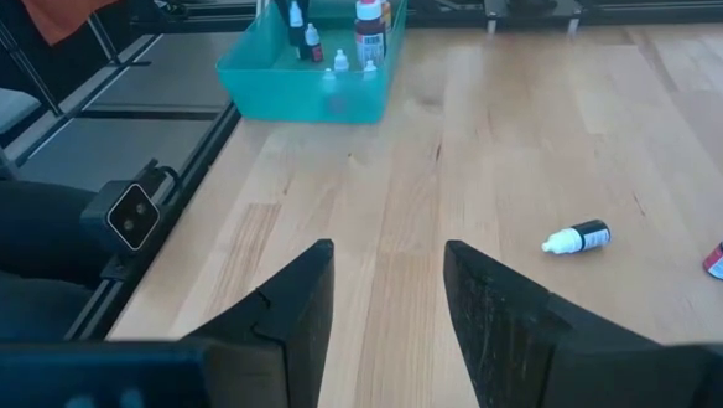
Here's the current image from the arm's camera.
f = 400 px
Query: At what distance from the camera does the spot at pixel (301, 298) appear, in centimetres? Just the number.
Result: 7.3
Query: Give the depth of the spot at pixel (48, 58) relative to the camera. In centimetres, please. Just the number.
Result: 204.1
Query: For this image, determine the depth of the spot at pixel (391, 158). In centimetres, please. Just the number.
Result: 39.8
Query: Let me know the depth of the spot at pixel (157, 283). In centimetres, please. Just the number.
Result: 31.9
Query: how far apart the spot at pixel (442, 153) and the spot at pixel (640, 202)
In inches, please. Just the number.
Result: 6.7
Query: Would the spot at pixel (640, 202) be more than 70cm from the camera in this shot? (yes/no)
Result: No.
